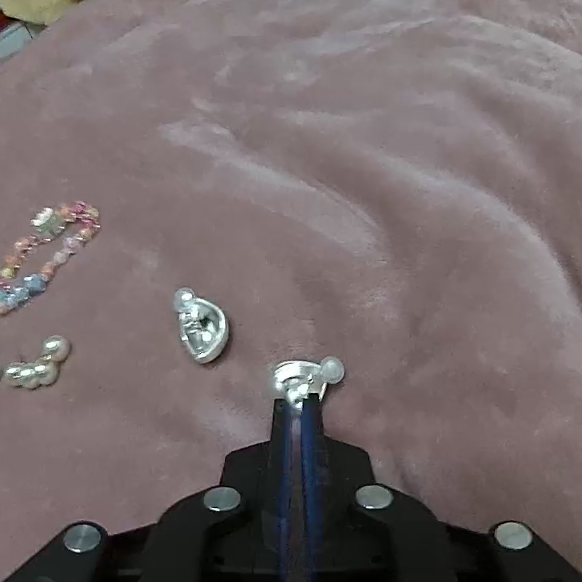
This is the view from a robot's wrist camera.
Quick check: width of the matching silver earring?
a: 0.8 inches
b: 1.5 inches
=> a
The matching silver earring at (x=204, y=328) and the pink blanket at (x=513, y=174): distance?
a: 11.3 inches
b: 5.5 inches
=> b
